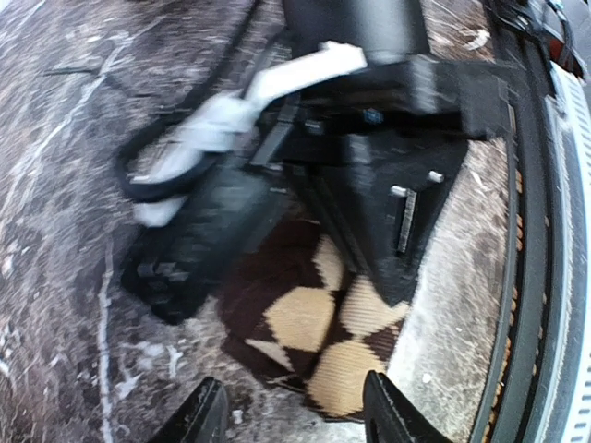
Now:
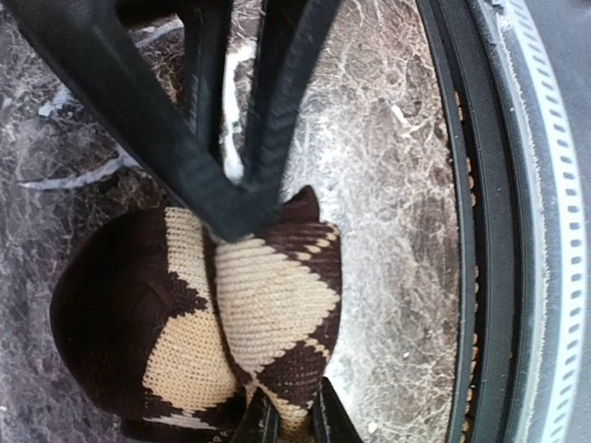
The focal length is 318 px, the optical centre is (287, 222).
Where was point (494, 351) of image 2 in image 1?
[522, 356]
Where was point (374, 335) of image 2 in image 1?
[441, 307]
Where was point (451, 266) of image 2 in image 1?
[497, 280]
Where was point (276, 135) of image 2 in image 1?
moved
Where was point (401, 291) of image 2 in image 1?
[462, 284]
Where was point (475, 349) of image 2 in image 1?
[507, 351]
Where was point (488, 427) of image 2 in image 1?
[510, 424]
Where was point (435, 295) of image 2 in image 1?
[484, 295]
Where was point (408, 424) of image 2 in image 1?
[451, 387]
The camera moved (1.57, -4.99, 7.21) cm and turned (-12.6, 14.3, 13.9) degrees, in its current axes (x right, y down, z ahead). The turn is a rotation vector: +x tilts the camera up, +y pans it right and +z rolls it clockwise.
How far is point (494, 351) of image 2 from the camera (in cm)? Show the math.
In image 1: (522, 356)
Lens distortion: too large to triangulate
Depth ≈ 12.5 cm
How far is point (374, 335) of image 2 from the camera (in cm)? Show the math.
In image 1: (441, 307)
Lens distortion: too large to triangulate
Depth ≈ 11.3 cm
